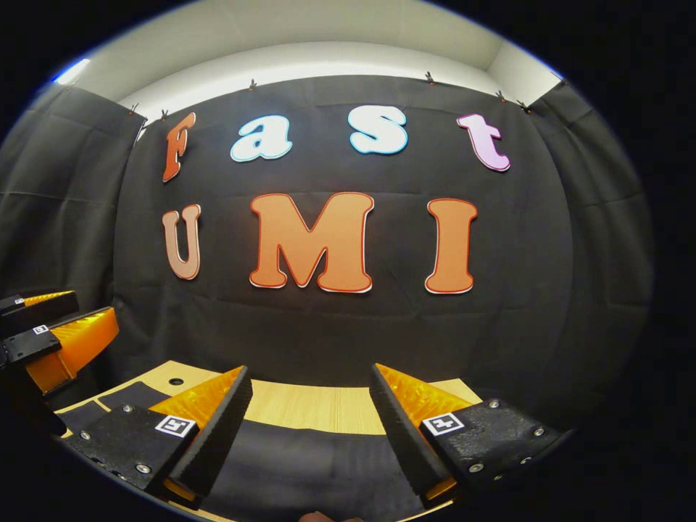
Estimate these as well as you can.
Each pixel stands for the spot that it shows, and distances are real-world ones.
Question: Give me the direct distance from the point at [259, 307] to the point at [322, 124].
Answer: 736 mm

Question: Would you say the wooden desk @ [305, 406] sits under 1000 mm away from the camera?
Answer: yes

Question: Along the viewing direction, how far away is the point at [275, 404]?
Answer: 566 mm

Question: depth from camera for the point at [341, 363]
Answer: 702 mm

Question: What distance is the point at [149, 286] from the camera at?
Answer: 676 mm

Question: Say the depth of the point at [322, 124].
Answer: 678 mm

